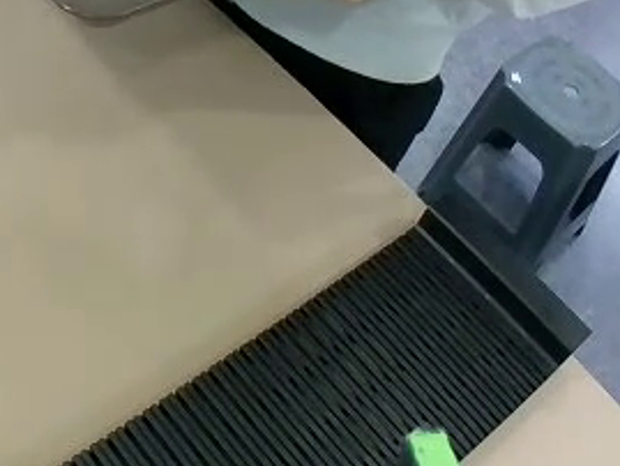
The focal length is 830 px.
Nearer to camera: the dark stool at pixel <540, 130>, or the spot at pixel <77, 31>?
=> the spot at pixel <77, 31>
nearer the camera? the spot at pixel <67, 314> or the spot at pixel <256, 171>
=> the spot at pixel <67, 314>
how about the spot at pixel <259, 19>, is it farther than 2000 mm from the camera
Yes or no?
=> no
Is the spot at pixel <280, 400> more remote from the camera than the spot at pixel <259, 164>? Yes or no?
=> no
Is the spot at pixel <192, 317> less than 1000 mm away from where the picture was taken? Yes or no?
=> yes
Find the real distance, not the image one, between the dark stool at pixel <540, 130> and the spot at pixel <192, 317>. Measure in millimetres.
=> ~1058 mm
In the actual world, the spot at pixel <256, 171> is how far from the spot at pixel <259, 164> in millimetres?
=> ~9 mm
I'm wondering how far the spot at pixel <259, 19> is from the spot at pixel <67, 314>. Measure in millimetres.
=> ~431 mm
